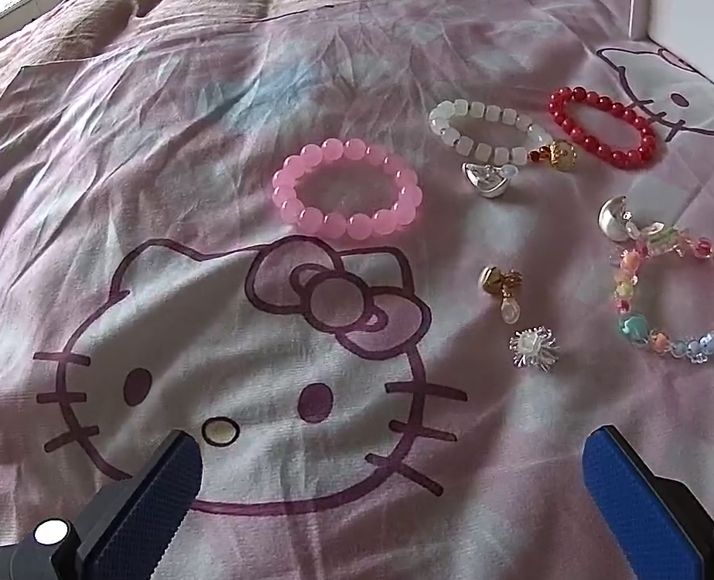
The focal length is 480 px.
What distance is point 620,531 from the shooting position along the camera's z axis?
3.30 inches

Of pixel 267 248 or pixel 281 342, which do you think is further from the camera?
pixel 267 248

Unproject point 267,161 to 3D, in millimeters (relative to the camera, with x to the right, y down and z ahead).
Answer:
(-50, -71, 252)

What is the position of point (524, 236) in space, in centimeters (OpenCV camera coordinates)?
(8.0, -2.6, 21.8)

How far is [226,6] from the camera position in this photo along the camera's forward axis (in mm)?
439

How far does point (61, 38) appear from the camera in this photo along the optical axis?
419 mm

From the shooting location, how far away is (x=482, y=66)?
11.68 inches

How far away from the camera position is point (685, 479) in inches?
5.42

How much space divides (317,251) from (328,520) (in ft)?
0.381

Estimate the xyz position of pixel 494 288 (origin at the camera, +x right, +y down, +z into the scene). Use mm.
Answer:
(59, -1, 199)

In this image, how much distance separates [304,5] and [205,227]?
322 millimetres

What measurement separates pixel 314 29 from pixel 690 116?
0.981ft

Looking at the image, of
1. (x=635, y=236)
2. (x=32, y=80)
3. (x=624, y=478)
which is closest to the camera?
(x=624, y=478)

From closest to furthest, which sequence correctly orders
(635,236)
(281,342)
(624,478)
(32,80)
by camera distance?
(624,478)
(281,342)
(635,236)
(32,80)

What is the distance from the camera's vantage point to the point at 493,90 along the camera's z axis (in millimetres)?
281

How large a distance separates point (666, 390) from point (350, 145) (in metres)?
0.200

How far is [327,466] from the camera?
152 millimetres

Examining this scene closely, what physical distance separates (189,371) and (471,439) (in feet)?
0.357

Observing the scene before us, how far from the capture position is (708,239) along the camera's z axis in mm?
198

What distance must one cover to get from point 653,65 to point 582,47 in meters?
0.059

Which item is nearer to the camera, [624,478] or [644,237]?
[624,478]

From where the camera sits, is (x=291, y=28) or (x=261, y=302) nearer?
(x=261, y=302)

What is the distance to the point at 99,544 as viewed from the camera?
66 millimetres
